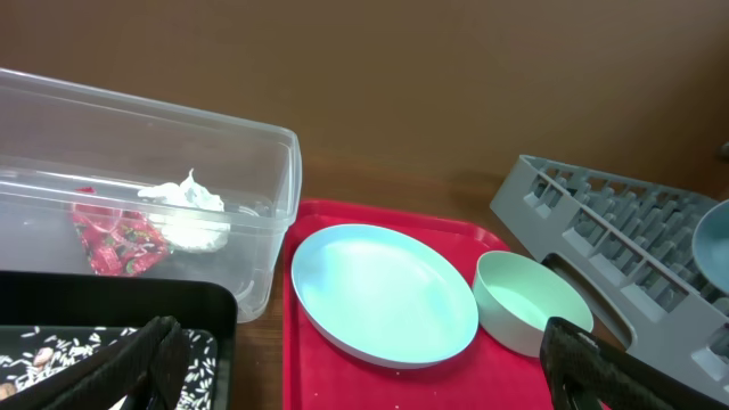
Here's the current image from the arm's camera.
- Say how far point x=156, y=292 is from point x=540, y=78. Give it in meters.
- 0.638 metres
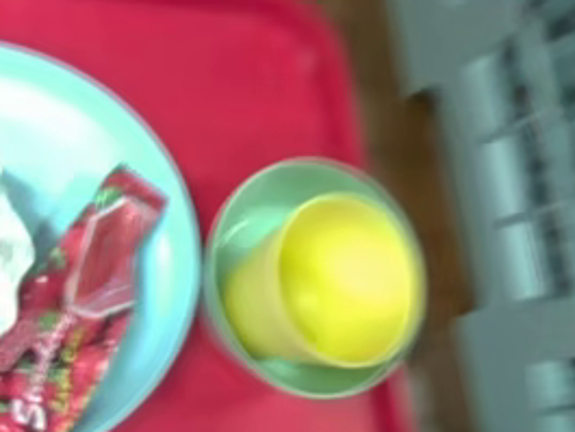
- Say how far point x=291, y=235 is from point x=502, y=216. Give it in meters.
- 0.158 metres
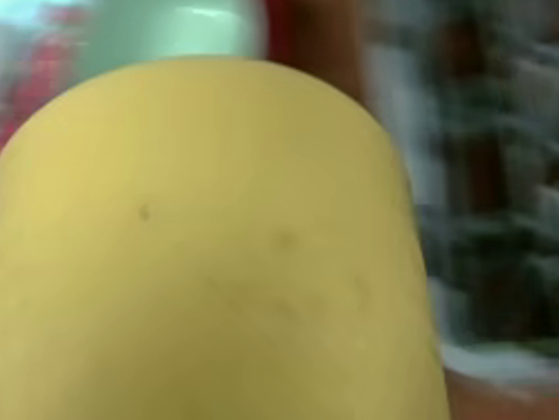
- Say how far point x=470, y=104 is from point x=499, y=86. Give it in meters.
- 0.016 metres
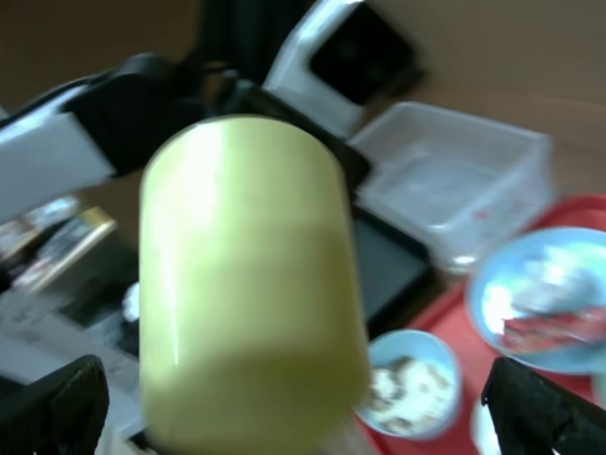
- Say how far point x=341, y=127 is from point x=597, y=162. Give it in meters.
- 0.512 metres
